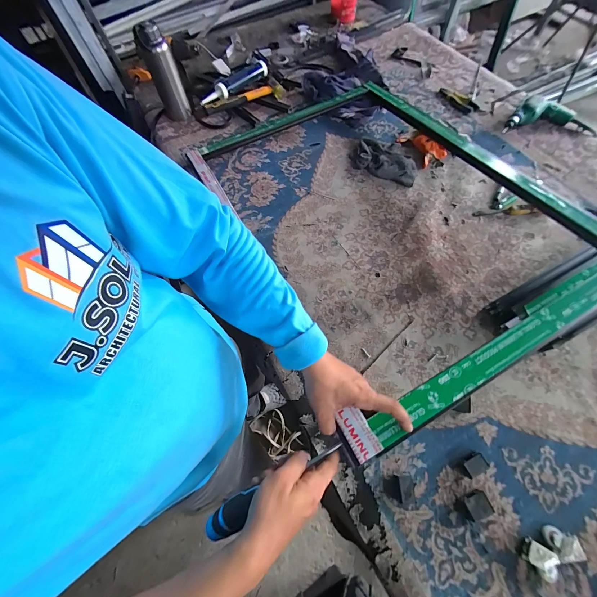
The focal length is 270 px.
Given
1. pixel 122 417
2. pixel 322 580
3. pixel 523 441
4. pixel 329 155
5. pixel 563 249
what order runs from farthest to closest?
pixel 322 580 → pixel 329 155 → pixel 563 249 → pixel 523 441 → pixel 122 417

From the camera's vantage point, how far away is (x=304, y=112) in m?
0.946

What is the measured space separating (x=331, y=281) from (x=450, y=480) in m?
0.467

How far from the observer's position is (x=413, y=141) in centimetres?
90.3

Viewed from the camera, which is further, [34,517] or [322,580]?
[322,580]

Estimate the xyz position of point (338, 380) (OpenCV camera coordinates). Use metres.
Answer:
(0.052, 0.106, 0.348)

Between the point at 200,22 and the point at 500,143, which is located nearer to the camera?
the point at 500,143

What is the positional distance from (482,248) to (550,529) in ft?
1.931

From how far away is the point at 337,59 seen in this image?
1.109 meters

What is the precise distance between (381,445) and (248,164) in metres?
0.859

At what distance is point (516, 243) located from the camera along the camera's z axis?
721 millimetres

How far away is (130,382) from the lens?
0.799ft

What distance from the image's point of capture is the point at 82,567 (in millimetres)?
218

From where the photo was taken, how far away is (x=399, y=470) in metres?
0.503

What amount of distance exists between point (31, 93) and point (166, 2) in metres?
1.974

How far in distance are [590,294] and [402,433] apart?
1.473 ft

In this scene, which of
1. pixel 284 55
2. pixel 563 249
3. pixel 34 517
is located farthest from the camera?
pixel 284 55

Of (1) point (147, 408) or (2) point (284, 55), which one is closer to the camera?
(1) point (147, 408)

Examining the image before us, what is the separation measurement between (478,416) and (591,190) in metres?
0.819

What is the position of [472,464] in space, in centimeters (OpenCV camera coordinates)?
(31.7, 30.4, 49.1)

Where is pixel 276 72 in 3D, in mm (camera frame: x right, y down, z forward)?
(-88, -908, 1081)

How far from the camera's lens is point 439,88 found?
1.076 meters

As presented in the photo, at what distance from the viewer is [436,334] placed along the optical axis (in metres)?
0.615
